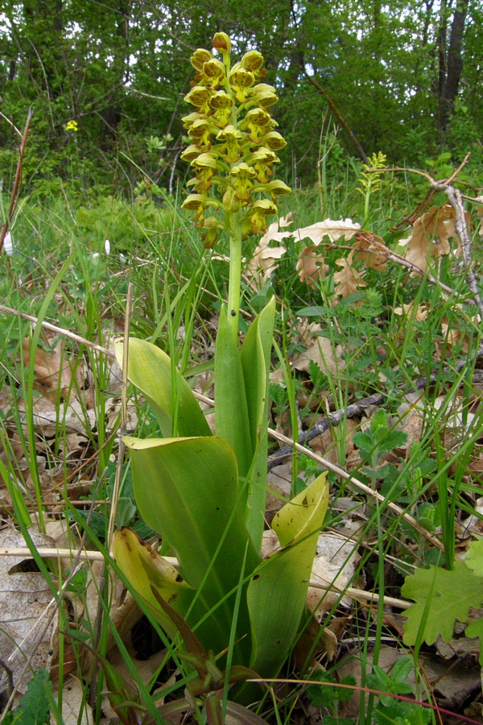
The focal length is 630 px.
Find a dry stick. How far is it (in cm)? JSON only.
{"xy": [114, 495], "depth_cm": 27.6}
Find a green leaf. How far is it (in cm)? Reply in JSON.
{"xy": [198, 523], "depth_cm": 27.5}
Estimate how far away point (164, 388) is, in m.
0.306
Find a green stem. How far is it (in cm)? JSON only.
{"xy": [234, 274], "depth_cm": 34.0}
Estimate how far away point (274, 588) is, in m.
0.271
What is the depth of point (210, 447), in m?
0.251
